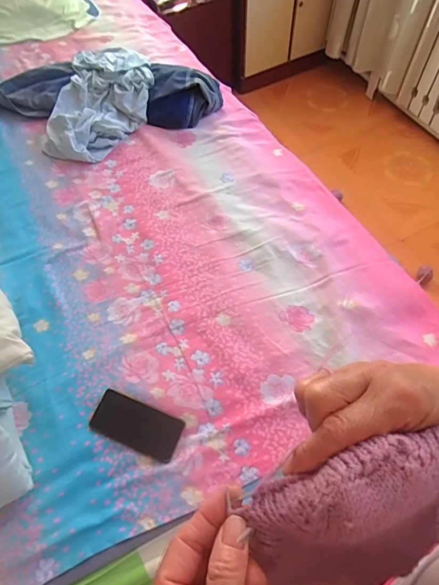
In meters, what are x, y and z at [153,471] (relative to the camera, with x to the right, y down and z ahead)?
(-0.113, 0.309, 0.699)

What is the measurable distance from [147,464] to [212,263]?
1.432 feet

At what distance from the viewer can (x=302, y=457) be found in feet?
0.771

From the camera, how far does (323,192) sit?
103.5 cm

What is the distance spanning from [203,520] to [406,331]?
0.706 metres

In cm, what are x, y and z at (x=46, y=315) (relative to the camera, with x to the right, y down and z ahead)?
(-36.8, 4.9, 86.2)

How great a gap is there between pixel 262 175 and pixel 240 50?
1.386m

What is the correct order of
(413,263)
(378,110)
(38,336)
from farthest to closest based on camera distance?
1. (378,110)
2. (413,263)
3. (38,336)

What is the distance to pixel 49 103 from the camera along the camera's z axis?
47.98 inches

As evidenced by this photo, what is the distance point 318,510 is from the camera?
8.22 inches

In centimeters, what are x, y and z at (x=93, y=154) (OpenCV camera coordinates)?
(-35.2, -38.4, 113.3)

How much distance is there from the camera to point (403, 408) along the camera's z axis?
0.226 meters

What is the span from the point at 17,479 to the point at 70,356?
0.796 ft

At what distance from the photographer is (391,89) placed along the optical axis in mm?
1845

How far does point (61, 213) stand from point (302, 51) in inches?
71.10

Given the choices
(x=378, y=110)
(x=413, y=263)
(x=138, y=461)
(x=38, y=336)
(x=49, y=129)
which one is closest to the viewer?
(x=138, y=461)

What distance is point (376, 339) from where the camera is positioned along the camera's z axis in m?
0.812

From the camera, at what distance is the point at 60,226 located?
1009mm

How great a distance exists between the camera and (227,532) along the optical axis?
226 mm

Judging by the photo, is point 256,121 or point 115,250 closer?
point 115,250

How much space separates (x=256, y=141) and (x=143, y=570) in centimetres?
103.8

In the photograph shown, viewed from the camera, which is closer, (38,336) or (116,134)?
(38,336)

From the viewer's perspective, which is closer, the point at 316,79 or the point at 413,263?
the point at 413,263
